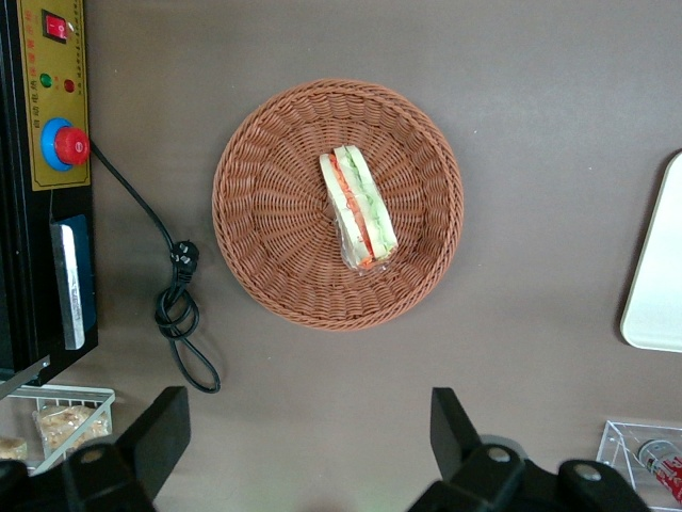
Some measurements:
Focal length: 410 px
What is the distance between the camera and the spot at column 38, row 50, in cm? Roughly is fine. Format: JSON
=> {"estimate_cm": 42}
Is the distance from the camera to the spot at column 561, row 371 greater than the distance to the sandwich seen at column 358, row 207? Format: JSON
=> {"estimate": true}
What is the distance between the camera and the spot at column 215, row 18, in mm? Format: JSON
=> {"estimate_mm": 485}
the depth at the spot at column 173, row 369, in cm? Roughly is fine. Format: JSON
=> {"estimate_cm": 60}
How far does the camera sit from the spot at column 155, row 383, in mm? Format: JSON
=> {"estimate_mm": 612}
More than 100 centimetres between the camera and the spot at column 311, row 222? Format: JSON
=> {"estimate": false}
